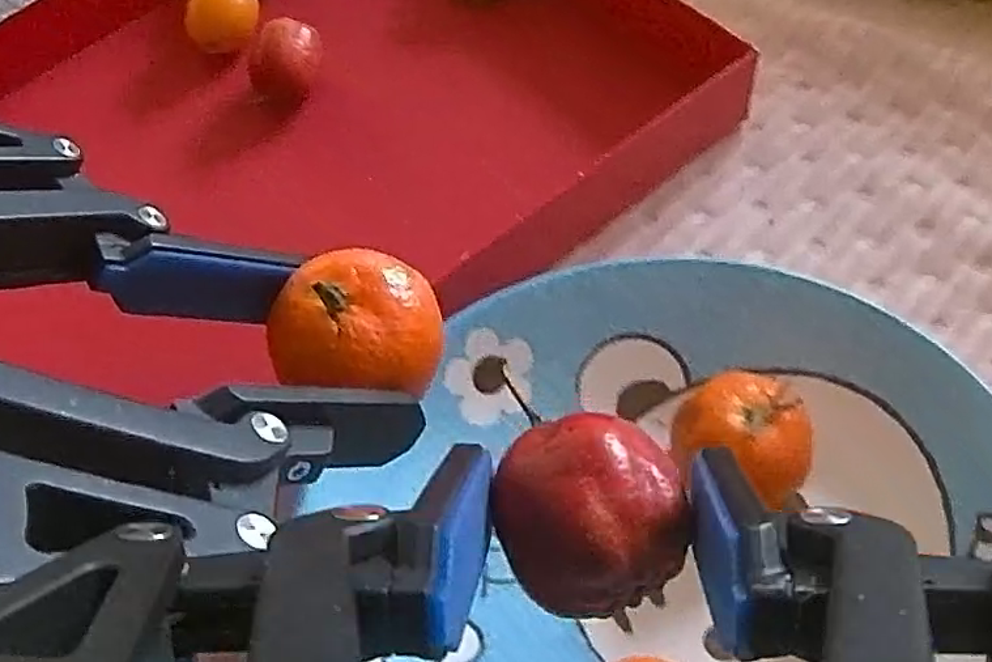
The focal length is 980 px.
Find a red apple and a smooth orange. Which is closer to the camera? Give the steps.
Red apple: pixel (591, 510), depth ~ 13.2 cm
Smooth orange: pixel (350, 322), depth ~ 20.2 cm
Comparison: 13.2 < 20.2
Closer: red apple
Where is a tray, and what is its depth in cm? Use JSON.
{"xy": [460, 139], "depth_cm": 34.9}
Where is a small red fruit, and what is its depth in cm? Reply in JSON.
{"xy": [285, 50], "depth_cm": 34.6}
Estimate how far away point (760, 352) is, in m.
0.284
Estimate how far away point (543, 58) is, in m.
0.376
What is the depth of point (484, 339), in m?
0.274
